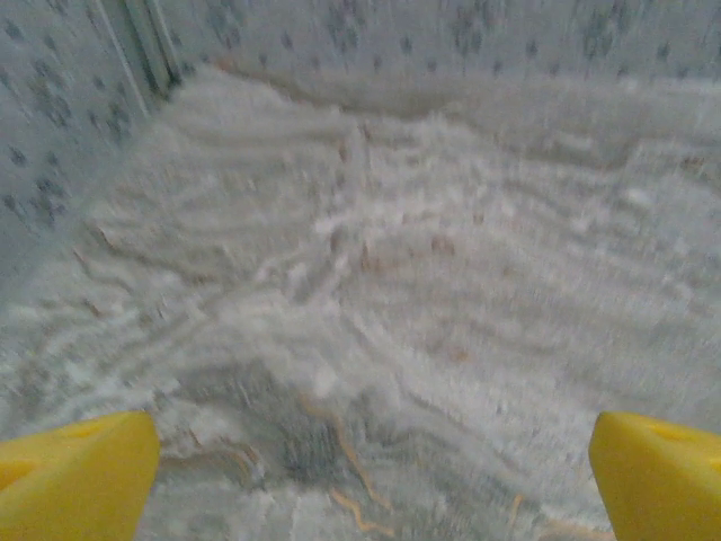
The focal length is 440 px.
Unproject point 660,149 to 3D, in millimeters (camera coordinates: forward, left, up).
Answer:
(326, -220, 91)

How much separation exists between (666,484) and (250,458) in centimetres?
15.9

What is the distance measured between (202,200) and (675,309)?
11.48 inches

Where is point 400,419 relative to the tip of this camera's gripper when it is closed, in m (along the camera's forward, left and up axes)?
(0.104, -0.014, -0.031)

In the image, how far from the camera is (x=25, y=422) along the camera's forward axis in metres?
0.200

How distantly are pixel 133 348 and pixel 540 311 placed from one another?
0.212 meters

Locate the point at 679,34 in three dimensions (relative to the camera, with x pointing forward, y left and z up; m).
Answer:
(0.382, -0.274, 0.207)

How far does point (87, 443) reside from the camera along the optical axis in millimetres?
75

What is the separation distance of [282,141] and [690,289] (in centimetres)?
28.7

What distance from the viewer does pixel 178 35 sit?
0.435m

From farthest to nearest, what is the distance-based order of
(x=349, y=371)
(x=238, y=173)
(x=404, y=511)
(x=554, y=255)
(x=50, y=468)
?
(x=238, y=173) > (x=554, y=255) > (x=349, y=371) > (x=404, y=511) > (x=50, y=468)

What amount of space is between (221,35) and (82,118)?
0.502ft

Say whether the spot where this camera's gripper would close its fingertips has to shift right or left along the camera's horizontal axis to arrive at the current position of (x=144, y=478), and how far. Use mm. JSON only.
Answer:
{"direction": "left", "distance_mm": 47}

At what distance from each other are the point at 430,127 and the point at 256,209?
0.510ft

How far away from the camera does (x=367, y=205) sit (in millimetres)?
292

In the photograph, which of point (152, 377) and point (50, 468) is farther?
point (152, 377)

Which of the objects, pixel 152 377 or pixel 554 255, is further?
pixel 554 255

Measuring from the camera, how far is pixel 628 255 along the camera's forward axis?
0.846 feet

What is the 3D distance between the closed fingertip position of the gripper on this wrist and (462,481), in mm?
107

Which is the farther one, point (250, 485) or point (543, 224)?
point (543, 224)

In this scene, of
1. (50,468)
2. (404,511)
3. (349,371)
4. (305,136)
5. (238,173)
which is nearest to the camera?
(50,468)

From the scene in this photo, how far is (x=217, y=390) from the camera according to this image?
208 mm

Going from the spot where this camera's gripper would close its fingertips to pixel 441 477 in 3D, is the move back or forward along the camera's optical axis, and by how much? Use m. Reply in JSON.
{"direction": "forward", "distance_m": 0.088}

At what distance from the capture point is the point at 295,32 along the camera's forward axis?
0.420m

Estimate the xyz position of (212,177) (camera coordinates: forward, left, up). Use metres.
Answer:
(0.317, 0.110, 0.067)

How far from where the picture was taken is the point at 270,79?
411mm

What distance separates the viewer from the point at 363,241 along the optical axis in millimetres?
270
